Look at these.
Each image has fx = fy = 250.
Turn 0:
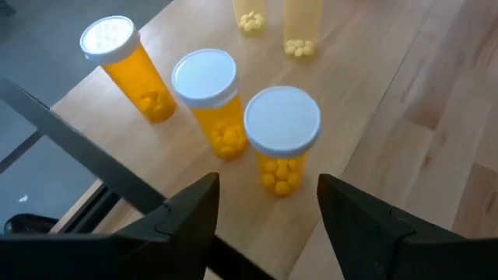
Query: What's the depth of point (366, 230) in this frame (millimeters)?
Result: roughly 72 millimetres
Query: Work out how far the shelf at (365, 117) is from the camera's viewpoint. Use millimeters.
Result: roughly 148 millimetres
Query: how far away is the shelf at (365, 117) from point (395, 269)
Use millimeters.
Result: roughly 104 millimetres
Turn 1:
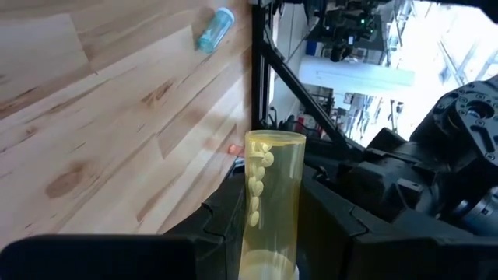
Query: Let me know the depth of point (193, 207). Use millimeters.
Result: roughly 418 millimetres
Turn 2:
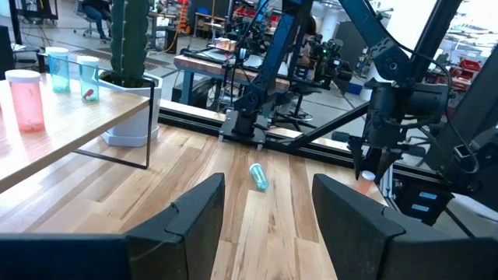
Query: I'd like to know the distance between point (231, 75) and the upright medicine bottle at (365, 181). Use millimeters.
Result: roughly 1228 millimetres
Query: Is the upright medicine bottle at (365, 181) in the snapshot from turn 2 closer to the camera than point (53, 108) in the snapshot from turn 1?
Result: no
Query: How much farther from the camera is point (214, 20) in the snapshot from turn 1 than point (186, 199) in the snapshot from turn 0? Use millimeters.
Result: 248 millimetres
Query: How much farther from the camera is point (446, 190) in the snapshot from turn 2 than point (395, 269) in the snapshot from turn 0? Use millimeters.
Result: 611 millimetres
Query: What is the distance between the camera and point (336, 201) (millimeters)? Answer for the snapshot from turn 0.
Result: roughly 89 millimetres
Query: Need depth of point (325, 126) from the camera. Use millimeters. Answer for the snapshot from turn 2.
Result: roughly 647 millimetres
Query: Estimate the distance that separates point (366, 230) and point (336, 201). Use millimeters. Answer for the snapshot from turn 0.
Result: roughly 18 millimetres
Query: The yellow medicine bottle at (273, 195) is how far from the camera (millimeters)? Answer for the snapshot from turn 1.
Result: roughly 92 millimetres
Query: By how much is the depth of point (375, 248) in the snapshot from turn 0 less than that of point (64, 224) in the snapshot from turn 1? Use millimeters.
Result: 131 millimetres
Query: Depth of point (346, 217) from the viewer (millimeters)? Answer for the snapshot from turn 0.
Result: roughly 84 millimetres
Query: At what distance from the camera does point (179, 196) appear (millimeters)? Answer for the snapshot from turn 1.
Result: roughly 367 millimetres
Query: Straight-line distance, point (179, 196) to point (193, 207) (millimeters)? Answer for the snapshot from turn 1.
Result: roughly 60 millimetres
